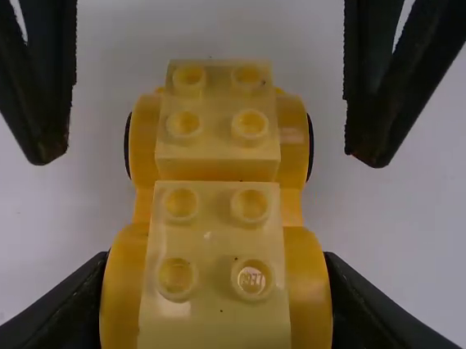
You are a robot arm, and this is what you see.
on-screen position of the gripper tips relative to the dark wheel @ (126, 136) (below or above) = below
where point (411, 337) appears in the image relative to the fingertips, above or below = below
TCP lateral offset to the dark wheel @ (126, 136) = 2.7cm to the left
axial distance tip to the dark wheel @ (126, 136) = 2.3cm
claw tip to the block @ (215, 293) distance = 3.0cm
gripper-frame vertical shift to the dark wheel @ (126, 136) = 3.4cm up
